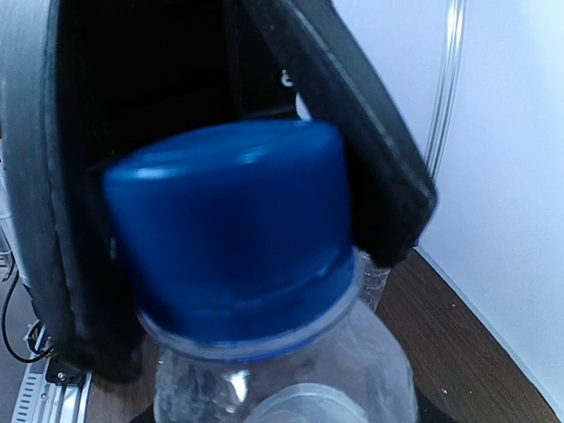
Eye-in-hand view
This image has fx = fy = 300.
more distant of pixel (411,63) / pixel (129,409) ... pixel (411,63)
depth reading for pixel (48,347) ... 35.8 cm
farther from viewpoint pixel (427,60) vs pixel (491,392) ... pixel (427,60)
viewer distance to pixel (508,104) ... 43.1 cm
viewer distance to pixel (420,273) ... 62.0 cm
